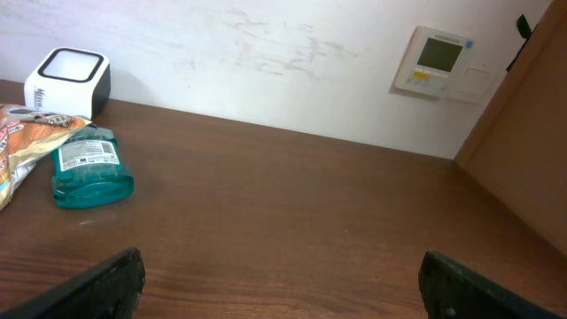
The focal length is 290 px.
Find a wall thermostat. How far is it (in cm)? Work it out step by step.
Location: (436, 74)
Edges: (437, 96), (453, 34)
Size in the image = sqrt((453 - 437)^2 + (96 - 34)^2) = 64 px
Real size ≈ 12.8 cm
Depth = focal length * real size / size in the image = 290 * 12.8 / 64 = 58.0 cm
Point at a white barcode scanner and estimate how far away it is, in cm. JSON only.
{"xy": [67, 83], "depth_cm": 43.7}
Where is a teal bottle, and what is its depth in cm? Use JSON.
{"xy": [93, 178], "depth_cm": 30.9}
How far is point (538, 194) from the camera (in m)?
0.528
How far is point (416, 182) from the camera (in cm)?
56.6
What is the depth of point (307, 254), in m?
0.335
